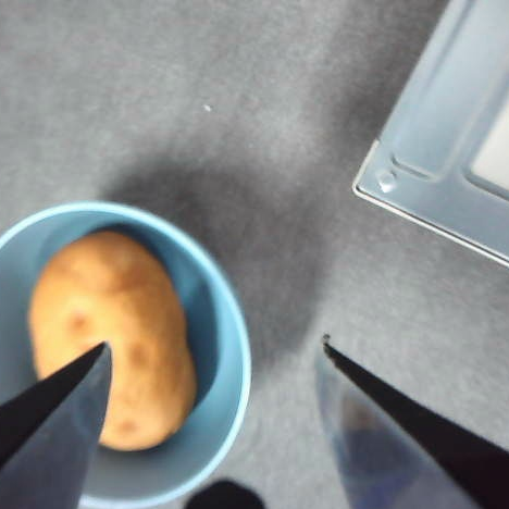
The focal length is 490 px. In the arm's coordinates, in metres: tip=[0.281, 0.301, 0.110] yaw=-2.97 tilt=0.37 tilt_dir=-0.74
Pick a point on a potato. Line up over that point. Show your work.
Potato: at (113, 327)
Where the gripper would land: (263, 300)
Offset right in the picture ~ -0.046 m
Offset up in the picture ~ -0.003 m
Picture right, in the arm's axes = (cos(yaw), sin(yaw)) = (cos(-2.97), sin(-2.97)) = (-0.985, -0.171)
Picture up, in the arm's axes = (-sin(yaw), cos(yaw)) = (0.171, -0.985)
Move = offset right * picture right + offset up * picture up = -0.046 * (-0.985, -0.171) + (-0.003) * (0.171, -0.985) = (0.045, 0.011) m
Goal = tip + move = (0.281, 0.301) + (0.045, 0.011) = (0.326, 0.312) m
Length of the move = sqrt(0.045**2 + 0.011**2) = 0.046 m
Lined up to begin with (within 0.02 m)? 0.046 >= 0.02, so no
